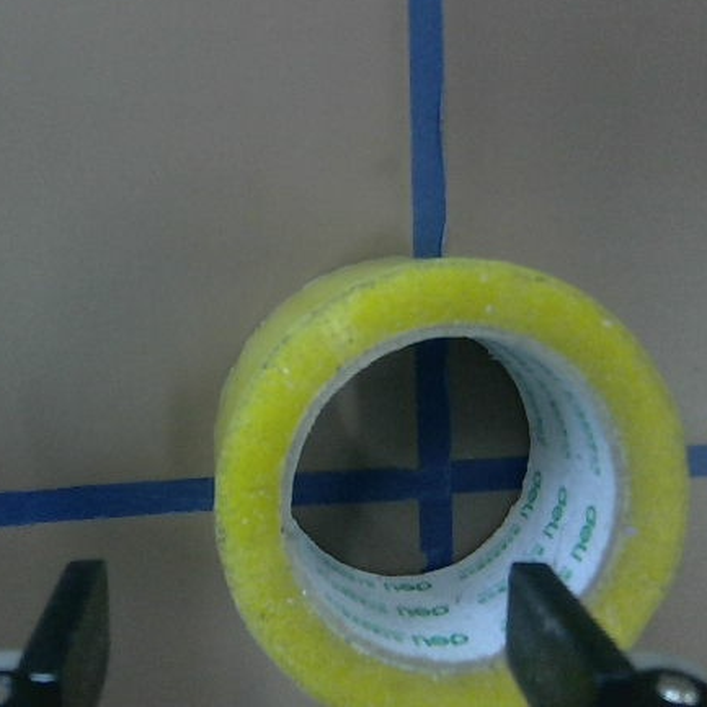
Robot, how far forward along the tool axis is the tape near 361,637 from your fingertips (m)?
0.015 m
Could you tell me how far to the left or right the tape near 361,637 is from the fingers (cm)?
Right 1.5 cm
